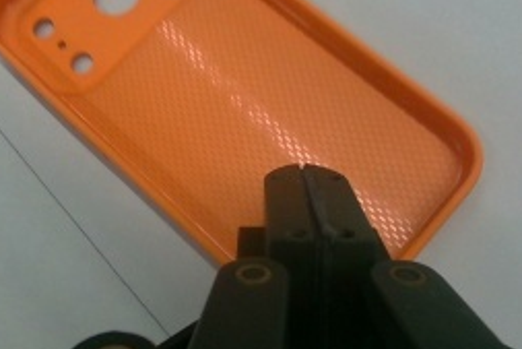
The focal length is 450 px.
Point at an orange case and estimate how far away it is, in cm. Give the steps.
Location: (230, 89)
Opposite edges: (147, 193), (301, 0)
Apparent span = √((301 - 147)² + (193 - 0)²) = 247 px
Actual span ≈ 7.9 cm
Distance = focal length · actual span / apparent span = 450 · 7.9 / 247 = 14.4 cm
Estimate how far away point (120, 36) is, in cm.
15.1
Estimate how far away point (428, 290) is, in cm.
6.8
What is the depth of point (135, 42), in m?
0.150
